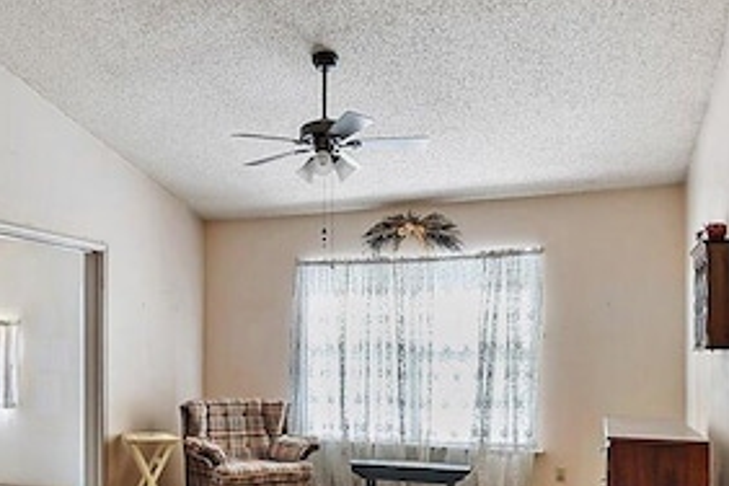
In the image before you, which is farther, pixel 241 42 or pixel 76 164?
pixel 76 164

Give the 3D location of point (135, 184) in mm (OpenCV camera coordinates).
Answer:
(-1838, -456, 6311)

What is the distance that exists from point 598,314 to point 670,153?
4.24 feet

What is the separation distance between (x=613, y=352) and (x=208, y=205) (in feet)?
11.7

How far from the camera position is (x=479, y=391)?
6499 millimetres

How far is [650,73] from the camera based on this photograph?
4.83 metres

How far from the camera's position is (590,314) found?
6444mm

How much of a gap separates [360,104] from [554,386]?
9.23ft

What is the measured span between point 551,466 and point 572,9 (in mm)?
3616

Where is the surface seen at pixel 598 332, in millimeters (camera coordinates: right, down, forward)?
(1770, 719, 6404)

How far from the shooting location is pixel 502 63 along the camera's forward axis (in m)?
4.73

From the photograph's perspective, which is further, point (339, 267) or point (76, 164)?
point (339, 267)

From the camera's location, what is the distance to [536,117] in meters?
5.35

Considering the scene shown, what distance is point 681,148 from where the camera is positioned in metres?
5.80

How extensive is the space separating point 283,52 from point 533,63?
1381 millimetres

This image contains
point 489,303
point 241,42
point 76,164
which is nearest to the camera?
point 241,42

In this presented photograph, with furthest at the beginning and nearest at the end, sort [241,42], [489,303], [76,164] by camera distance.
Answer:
[489,303]
[76,164]
[241,42]

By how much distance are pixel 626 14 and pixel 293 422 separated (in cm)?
417

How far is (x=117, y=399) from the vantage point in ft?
19.3

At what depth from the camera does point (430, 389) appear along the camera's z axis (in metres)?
6.63

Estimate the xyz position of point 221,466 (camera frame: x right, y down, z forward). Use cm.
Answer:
(-106, 165, 565)

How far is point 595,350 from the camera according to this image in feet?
21.0
